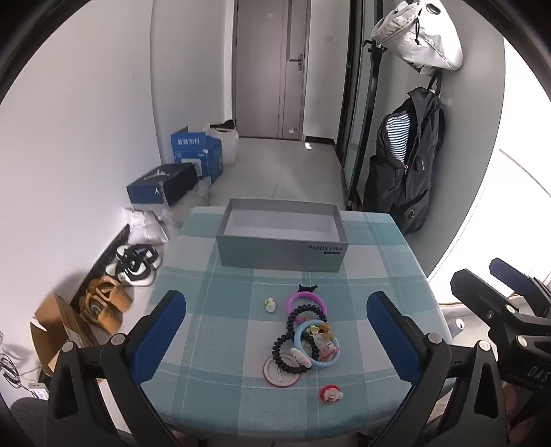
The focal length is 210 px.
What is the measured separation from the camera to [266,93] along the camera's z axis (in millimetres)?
2045

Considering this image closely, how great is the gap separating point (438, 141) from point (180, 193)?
111.4 centimetres

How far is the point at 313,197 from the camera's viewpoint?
1.340 metres

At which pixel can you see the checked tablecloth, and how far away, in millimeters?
[224, 327], 242 millimeters

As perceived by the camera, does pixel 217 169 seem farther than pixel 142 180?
Yes

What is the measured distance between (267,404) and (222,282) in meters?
0.178

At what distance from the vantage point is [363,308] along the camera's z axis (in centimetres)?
26.9

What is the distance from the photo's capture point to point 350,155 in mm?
1360

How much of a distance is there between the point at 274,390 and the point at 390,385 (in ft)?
0.455

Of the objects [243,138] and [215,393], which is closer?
[215,393]

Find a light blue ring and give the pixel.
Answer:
(319, 347)

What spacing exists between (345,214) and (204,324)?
1.135 ft

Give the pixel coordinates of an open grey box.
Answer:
[282,237]

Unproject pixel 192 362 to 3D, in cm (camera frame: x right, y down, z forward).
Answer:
(-9.6, 14.9, 20.0)

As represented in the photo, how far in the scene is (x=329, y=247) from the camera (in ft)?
0.925

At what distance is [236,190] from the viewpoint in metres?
1.361

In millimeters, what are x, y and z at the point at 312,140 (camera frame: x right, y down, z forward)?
(450, -1122, 2336)

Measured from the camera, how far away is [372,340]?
22.9 centimetres

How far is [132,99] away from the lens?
74.7 centimetres

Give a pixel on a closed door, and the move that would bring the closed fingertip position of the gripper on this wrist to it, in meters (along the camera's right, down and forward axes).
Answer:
[269,69], offset (-0.067, -1.893, 1.720)

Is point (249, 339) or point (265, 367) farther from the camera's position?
point (249, 339)

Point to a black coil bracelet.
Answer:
(305, 315)

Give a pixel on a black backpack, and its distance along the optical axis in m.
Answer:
[406, 162], 0.466 m
